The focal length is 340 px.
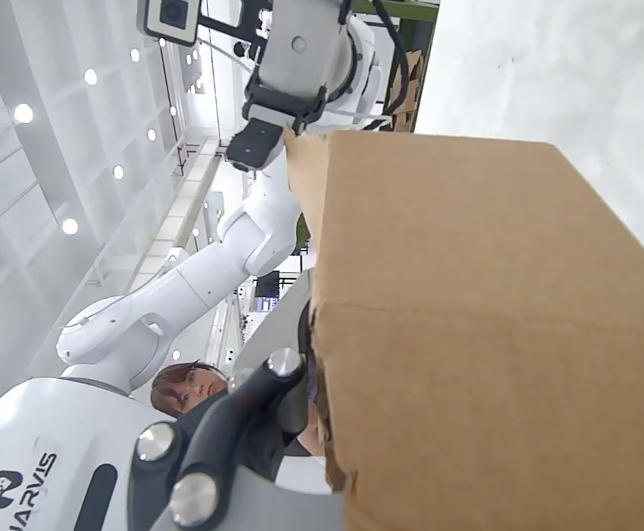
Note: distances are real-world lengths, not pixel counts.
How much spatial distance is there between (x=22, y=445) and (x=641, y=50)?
581 mm

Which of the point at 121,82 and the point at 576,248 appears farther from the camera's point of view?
the point at 121,82

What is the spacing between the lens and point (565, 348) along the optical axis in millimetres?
57

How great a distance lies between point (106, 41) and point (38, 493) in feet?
23.189

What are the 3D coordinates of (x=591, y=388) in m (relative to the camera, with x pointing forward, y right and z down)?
(0.053, 0.046, 0.021)

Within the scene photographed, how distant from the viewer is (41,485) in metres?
0.282

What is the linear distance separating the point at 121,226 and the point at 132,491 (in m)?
6.699

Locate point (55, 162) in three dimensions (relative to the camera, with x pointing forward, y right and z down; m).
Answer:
(4.557, -3.674, -1.420)

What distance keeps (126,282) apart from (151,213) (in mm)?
1401

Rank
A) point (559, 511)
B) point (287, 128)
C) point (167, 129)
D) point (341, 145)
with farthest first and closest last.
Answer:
point (167, 129) > point (287, 128) > point (341, 145) > point (559, 511)

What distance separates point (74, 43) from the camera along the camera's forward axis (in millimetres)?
4680

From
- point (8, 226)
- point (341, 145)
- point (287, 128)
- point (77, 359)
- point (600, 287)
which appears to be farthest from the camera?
point (8, 226)

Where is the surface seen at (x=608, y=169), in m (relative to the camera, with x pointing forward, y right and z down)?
(0.210, 0.193, -0.066)

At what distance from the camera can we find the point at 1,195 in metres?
3.907

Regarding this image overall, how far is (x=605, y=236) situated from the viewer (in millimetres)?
78

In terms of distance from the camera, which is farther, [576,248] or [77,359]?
[77,359]

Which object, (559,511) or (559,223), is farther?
(559,223)

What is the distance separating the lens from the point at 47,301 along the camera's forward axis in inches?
179.49

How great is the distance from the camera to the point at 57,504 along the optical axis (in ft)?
0.911

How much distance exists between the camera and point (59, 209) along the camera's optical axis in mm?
4850

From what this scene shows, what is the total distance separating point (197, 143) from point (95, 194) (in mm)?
2581

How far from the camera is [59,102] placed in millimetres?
4574

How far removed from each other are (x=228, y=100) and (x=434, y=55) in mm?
7312
